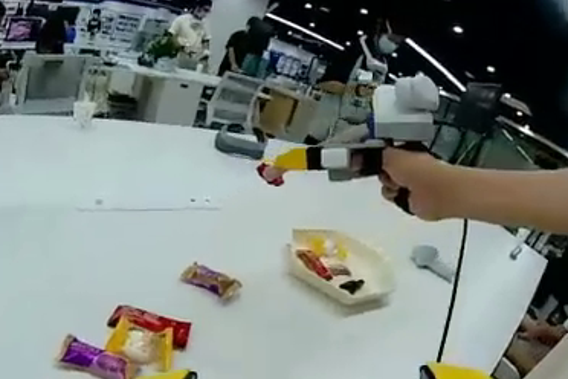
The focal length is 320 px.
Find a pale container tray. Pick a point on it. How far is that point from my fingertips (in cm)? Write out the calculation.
Where the fingertips would meet: pixel (297, 345), depth ≈ 12.4 cm
Pale container tray: pixel (370, 265), depth ≈ 63.6 cm
Ahead = object depth − fingertip depth = 63.6 − 12.4 = 51.2 cm
Right of the fingertips ≈ 13.5 cm
Down from the fingertips ≈ 3.9 cm
Total distance = √(ahead² + right² + down²) = √(51.2² + 13.5² + 3.9²) = 53.1 cm
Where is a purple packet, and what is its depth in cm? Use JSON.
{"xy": [77, 355], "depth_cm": 23.7}
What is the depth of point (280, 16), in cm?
509.8
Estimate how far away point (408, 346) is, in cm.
46.3
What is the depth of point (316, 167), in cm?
36.3
